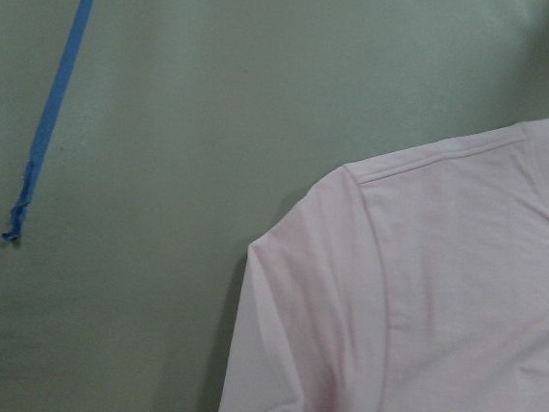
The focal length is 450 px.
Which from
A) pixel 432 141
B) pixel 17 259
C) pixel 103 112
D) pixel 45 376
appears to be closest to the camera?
pixel 45 376

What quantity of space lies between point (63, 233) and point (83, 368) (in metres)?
0.08

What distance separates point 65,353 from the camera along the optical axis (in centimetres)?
22.9

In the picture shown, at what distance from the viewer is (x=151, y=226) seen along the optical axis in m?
0.26

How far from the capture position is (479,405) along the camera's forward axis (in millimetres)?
244

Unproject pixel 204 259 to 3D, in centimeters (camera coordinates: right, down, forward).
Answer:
(-4.1, 3.1, 25.8)

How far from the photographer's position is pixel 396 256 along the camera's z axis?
0.891 feet

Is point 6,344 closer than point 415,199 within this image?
Yes

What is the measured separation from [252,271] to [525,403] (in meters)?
0.17

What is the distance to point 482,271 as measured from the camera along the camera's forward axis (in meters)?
0.28

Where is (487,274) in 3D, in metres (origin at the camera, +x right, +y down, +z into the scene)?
(0.131, 0.042, 0.276)

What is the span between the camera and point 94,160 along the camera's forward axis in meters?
0.27

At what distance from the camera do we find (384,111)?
0.31 meters

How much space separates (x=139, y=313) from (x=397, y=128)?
205mm

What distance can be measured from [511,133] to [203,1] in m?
0.24

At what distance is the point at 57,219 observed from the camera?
256 mm

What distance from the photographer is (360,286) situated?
258mm

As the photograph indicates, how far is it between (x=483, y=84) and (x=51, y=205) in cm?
30.7

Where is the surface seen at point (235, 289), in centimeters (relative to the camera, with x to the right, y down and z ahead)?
(-2.2, 4.7, 25.3)

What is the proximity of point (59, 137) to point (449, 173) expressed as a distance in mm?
252

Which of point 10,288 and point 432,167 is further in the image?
point 432,167

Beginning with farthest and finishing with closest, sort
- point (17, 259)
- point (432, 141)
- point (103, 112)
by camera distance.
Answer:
point (432, 141), point (103, 112), point (17, 259)

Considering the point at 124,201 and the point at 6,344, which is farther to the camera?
the point at 124,201
